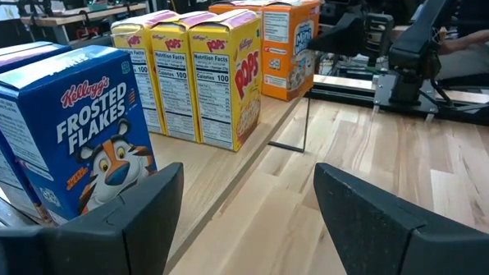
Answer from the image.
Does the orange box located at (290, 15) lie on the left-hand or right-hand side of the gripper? Should be right.
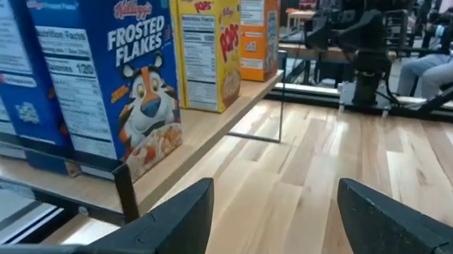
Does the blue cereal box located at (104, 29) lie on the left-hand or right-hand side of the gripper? Should be left.
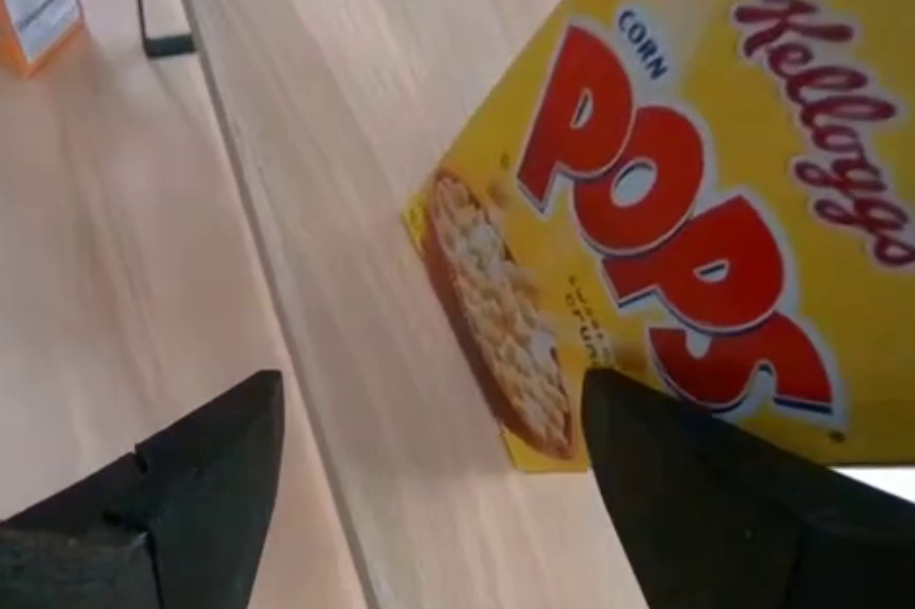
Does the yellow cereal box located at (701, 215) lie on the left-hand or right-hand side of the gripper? Should be right.
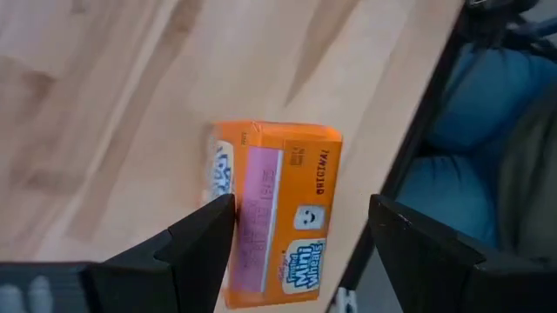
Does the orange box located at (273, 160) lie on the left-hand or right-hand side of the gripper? Should be left.
